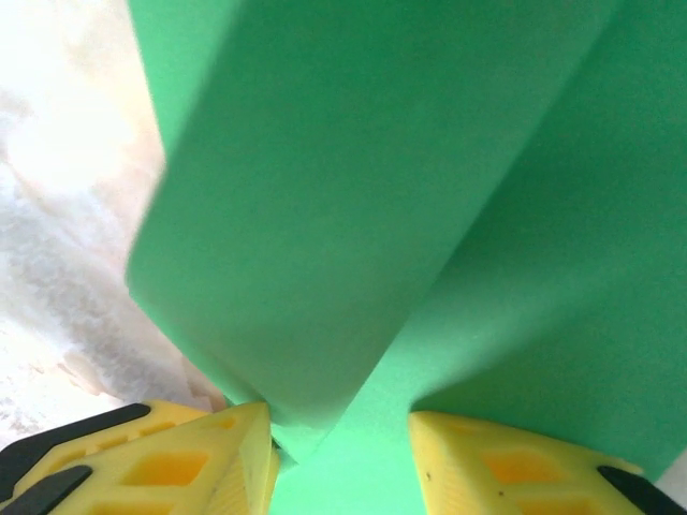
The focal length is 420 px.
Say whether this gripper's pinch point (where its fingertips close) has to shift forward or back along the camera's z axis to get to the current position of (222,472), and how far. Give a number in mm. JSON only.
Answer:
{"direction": "back", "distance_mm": 31}

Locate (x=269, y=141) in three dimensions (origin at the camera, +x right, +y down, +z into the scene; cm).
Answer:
(-1.1, -1.8, 6.2)

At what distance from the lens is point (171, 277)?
93mm

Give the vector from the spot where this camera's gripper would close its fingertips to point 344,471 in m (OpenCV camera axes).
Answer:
(-0.001, 0.020, 0.018)

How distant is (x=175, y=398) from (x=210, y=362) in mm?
57

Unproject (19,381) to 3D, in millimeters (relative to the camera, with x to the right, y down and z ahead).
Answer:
(-193, 71, 248)

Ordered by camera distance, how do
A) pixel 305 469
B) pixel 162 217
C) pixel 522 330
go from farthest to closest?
pixel 305 469 → pixel 162 217 → pixel 522 330

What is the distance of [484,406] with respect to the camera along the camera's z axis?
0.241 ft

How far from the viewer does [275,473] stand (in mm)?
113

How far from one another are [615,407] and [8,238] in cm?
16.9

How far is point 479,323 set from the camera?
6.4cm

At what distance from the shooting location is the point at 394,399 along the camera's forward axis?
83mm

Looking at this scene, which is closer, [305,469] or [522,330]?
[522,330]

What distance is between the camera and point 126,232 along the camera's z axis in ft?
0.325

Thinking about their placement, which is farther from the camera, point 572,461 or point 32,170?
point 32,170

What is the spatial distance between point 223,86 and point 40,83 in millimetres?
50

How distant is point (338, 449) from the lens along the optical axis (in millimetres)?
105

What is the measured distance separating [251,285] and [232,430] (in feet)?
0.086

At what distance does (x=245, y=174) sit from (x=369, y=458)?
0.242ft

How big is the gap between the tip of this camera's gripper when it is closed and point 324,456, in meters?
0.024

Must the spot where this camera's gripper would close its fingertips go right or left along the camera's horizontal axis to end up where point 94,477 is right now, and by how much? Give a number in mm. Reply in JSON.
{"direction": "left", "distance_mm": 37}

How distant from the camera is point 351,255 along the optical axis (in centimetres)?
6.7

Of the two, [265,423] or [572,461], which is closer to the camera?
[572,461]

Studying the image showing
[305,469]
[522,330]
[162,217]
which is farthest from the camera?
[305,469]

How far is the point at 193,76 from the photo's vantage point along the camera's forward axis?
6.3cm

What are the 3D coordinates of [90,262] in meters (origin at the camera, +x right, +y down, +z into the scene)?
(-0.071, 0.000, 0.117)
